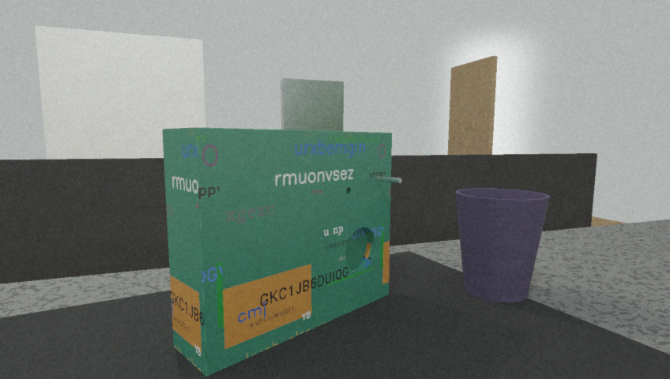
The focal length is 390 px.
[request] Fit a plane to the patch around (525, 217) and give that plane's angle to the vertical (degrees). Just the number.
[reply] 7
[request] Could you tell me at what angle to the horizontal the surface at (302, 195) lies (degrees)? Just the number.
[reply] 90
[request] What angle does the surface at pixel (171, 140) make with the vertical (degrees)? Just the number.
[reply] 0
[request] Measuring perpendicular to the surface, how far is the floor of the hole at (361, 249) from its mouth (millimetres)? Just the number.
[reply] 11
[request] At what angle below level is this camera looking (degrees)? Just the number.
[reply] 7
